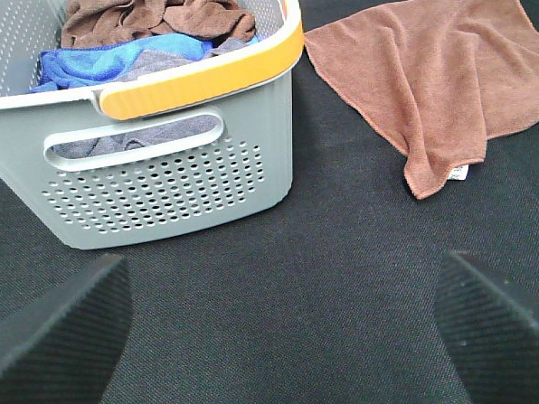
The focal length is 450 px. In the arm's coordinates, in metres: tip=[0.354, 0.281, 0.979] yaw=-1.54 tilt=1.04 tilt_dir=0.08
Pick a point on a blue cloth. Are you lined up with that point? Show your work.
Blue cloth: at (66, 68)
Going straight down, the gripper lands: below the image
Offset right in the image: about -0.237 m
Offset up in the image: about 0.327 m
Image right, in the arm's axes = (cos(yaw), sin(yaw)) = (cos(-1.54), sin(-1.54)) = (0.031, -1.000)
Image up, in the arm's axes = (-sin(yaw), cos(yaw)) = (1.000, 0.031)
Move = offset right * image right + offset up * image up = -0.237 * (0.031, -1.000) + 0.327 * (1.000, 0.031) = (0.320, 0.247) m
New position = tip + move = (0.354, 0.281) + (0.320, 0.247) = (0.674, 0.528) m
Length of the move = sqrt(0.320^2 + 0.247^2) = 0.404 m
Lined up (within 0.02 m)? 0.404 >= 0.02, so no
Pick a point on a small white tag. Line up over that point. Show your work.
Small white tag: at (458, 173)
Going straight down, the gripper lands: below the image
Offset right in the image: about 0.159 m
Offset up in the image: about 0.221 m
Image right, in the arm's axes = (cos(yaw), sin(yaw)) = (cos(-1.54), sin(-1.54)) = (0.031, -1.000)
Image up, in the arm's axes = (-sin(yaw), cos(yaw)) = (1.000, 0.031)
Move = offset right * image right + offset up * image up = 0.159 * (0.031, -1.000) + 0.221 * (1.000, 0.031) = (0.226, -0.152) m
New position = tip + move = (0.354, 0.281) + (0.226, -0.152) = (0.580, 0.129) m
Length of the move = sqrt(0.226^2 + (-0.152)^2) = 0.272 m
Already lined up (within 0.02 m)? 0.272 >= 0.02, so no
